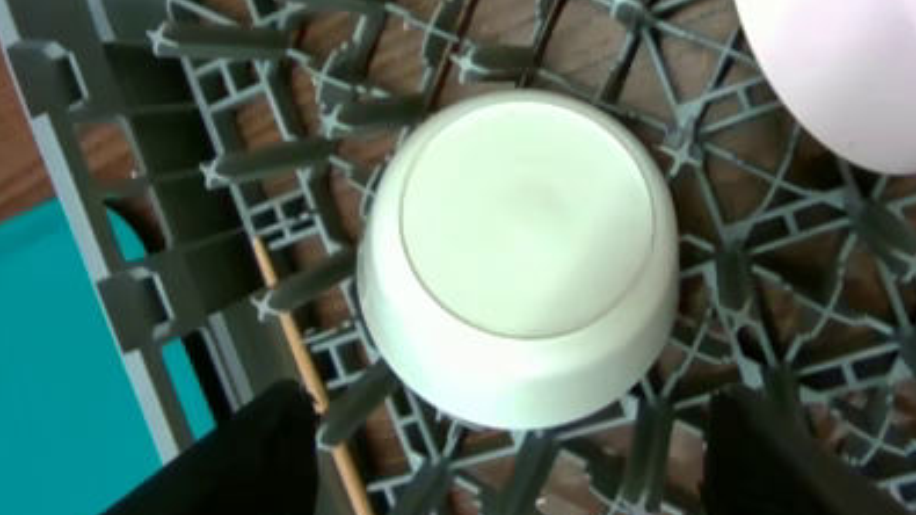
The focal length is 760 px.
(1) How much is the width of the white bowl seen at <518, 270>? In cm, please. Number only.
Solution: 10
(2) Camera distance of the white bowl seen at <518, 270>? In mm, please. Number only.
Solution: 230
